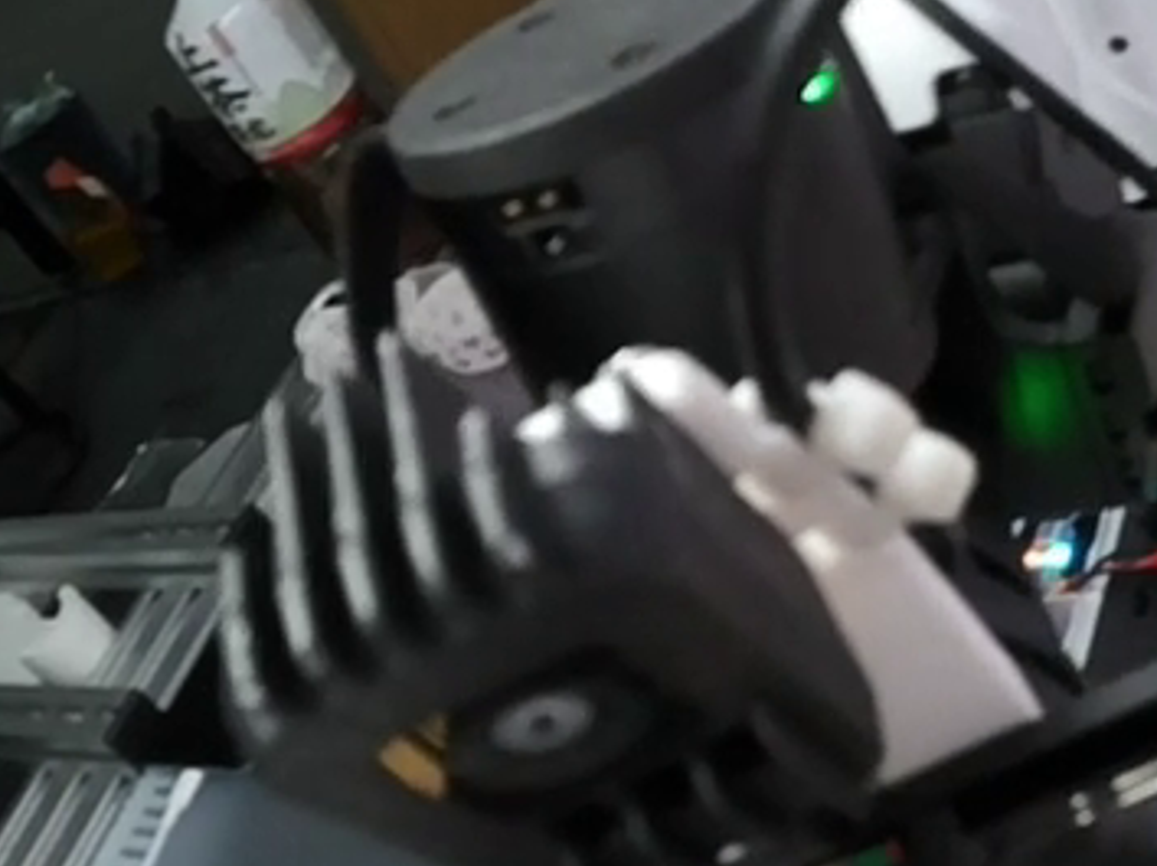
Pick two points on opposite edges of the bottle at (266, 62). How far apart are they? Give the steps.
Actual span ≈ 7.5 cm
Edges: (206, 105), (321, 24)
Span in the image = sqrt((321 - 206)^2 + (105 - 24)^2) = 141 px
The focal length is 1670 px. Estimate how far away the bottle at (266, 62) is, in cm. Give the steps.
Depth = focal length * actual span / span in the image = 1670 * 7.5 / 141 = 88.8 cm
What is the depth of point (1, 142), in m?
3.436
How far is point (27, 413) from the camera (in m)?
3.009
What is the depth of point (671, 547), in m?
0.108
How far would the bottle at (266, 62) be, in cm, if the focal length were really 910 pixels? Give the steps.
Depth = focal length * actual span / span in the image = 910 * 7.5 / 141 = 48.4 cm
